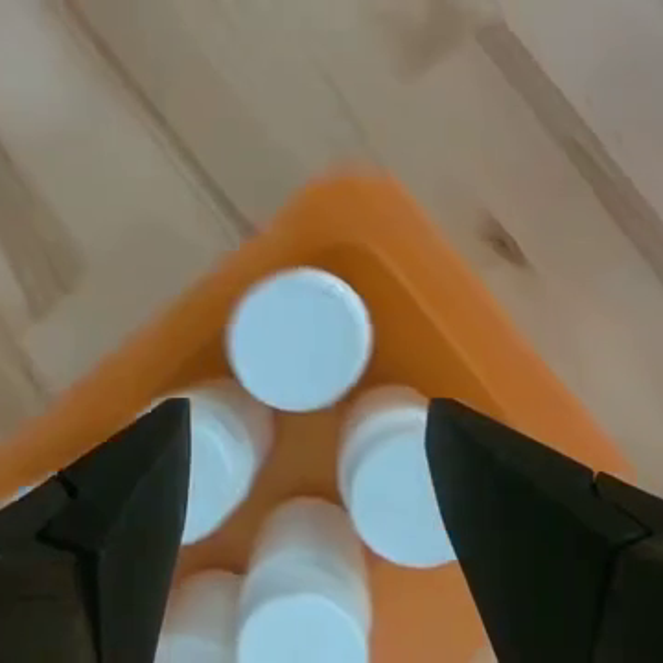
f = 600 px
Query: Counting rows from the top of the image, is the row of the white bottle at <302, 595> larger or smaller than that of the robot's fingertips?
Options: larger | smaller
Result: larger
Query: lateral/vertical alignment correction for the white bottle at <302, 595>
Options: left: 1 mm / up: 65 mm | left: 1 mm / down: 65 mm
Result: left: 1 mm / down: 65 mm
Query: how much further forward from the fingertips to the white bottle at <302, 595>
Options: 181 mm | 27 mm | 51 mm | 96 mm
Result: 27 mm
